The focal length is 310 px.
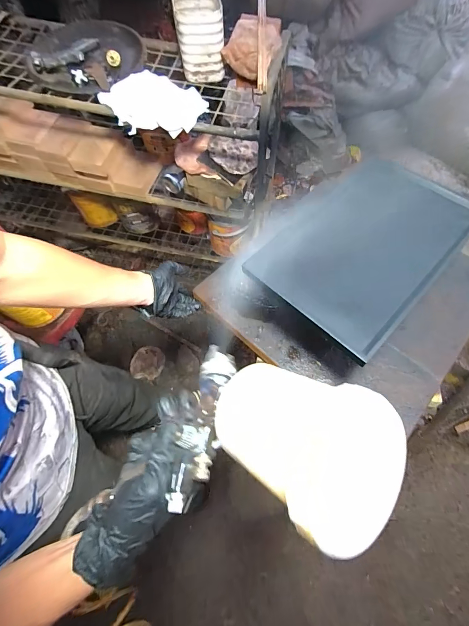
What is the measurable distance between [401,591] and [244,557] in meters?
0.54

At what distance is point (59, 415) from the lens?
53.4cm

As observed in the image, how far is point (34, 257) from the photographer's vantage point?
418mm

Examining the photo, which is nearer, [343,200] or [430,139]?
[343,200]

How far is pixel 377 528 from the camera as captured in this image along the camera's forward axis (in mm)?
206

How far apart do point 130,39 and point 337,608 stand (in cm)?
193.2

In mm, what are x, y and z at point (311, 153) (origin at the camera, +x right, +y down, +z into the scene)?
(517, -1056, 1944)

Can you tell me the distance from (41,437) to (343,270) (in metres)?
0.53

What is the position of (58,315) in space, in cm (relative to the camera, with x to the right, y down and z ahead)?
(-57.4, 0.1, 108.7)

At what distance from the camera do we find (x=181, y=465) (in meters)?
0.31

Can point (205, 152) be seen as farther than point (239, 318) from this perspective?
Yes

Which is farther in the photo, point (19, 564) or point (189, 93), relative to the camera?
point (189, 93)

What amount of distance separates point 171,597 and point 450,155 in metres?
2.45

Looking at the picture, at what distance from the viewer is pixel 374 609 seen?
3.508ft

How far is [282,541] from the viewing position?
1.15 metres

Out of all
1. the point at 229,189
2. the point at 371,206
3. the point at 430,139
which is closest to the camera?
the point at 371,206

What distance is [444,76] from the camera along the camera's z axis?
1.66m

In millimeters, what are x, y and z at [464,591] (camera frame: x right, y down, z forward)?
(776, 925, 1030)

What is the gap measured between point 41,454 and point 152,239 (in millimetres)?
1024

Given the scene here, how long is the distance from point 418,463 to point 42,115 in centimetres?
187.5

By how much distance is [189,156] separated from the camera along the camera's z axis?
936 mm

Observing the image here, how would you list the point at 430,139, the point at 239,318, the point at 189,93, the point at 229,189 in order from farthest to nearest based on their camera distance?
the point at 430,139, the point at 229,189, the point at 189,93, the point at 239,318

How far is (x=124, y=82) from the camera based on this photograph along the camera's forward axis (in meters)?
0.77
